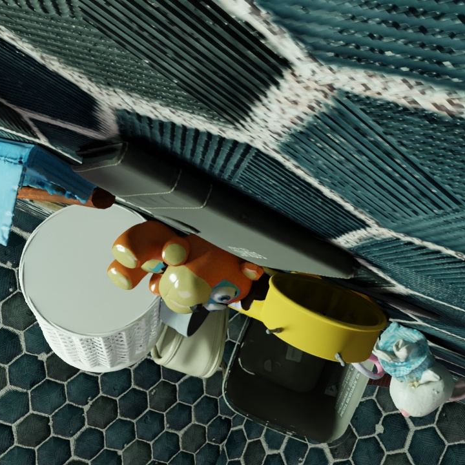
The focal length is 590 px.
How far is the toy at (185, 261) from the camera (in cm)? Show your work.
Endpoints: (113, 242), (250, 303)
Physical size ≈ 16.2 cm
Apparent size = √((250 - 113)² + (303 - 242)²) = 150 px
Depth = focal length · physical size / apparent size = 590 · 16.2 / 150 = 63.7 cm
